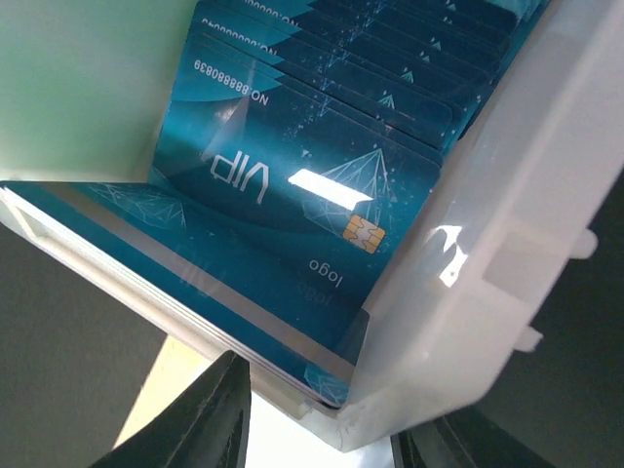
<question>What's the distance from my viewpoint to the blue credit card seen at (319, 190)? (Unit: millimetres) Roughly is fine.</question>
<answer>112</answer>
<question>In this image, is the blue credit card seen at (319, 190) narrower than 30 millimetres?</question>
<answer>No.</answer>
